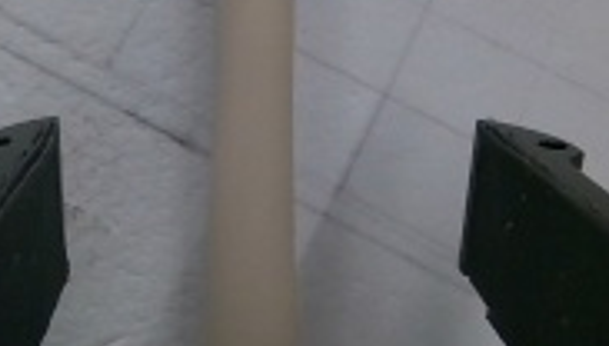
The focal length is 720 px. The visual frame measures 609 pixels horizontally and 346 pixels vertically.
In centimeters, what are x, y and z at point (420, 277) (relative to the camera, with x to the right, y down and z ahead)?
(1.9, 1.8, 12.8)

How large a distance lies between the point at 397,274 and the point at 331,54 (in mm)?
41

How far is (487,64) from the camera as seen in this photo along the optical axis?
0.453ft

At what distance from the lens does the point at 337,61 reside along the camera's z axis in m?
0.13

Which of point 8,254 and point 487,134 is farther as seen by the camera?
point 487,134

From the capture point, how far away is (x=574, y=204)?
8.1cm

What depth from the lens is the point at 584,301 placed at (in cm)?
7.8

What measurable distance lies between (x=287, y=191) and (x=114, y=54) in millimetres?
39

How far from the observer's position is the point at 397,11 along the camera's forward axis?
0.14 metres

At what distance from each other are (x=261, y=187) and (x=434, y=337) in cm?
3.8

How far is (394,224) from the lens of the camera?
129 millimetres

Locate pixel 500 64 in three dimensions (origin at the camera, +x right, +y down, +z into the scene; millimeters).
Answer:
(35, -20, 138)

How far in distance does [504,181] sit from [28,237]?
5.8cm

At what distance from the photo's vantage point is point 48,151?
86mm

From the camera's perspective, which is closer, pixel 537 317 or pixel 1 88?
pixel 537 317

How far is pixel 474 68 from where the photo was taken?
13.7cm

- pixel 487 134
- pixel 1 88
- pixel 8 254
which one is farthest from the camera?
pixel 1 88

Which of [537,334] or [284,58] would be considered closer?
[537,334]

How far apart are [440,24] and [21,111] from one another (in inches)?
3.08

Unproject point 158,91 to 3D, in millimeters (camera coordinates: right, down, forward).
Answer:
(-26, -15, 126)

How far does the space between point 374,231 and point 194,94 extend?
39 mm

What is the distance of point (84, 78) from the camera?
12.4 cm

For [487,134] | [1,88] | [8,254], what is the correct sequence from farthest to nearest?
1. [1,88]
2. [487,134]
3. [8,254]
